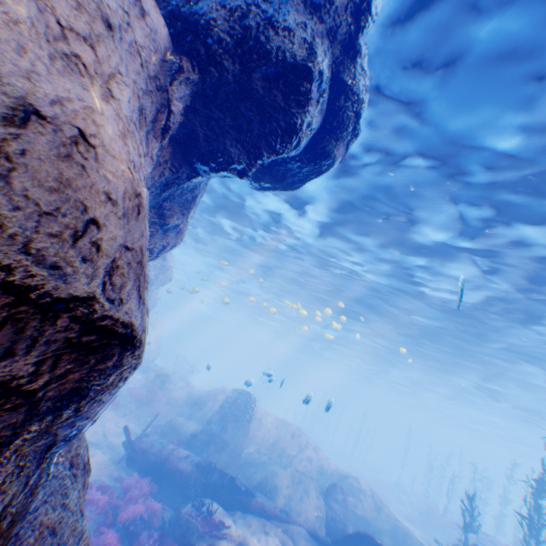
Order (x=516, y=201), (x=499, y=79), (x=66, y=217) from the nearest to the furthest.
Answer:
1. (x=66, y=217)
2. (x=499, y=79)
3. (x=516, y=201)

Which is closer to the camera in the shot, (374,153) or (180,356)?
(374,153)

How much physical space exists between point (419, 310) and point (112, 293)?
18771 millimetres

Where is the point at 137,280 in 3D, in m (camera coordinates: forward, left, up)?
(2.15, 1.03, -0.05)

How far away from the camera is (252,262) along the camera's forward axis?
76.7 ft

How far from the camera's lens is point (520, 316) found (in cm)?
1323

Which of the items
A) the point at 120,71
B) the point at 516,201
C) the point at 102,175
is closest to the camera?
the point at 102,175

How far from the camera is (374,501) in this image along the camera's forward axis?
1400 cm

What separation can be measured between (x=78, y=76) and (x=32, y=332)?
161cm

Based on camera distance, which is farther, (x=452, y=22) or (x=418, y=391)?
(x=418, y=391)

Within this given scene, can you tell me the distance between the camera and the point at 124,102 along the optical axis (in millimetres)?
2227

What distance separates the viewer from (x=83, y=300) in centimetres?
153

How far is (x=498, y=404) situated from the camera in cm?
2734

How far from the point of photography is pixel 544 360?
51.7ft

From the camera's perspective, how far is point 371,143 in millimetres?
8848

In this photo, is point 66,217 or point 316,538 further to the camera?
point 316,538

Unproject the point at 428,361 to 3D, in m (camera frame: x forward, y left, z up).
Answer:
(25.45, -14.18, -8.09)

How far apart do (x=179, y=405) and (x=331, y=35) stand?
2134cm

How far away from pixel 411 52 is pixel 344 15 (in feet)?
11.3

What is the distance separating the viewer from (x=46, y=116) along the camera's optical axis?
1.46 m

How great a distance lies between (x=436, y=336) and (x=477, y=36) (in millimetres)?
18307

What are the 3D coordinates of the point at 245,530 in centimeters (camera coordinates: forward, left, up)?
(891, 86, -816)

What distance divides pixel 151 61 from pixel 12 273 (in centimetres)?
280
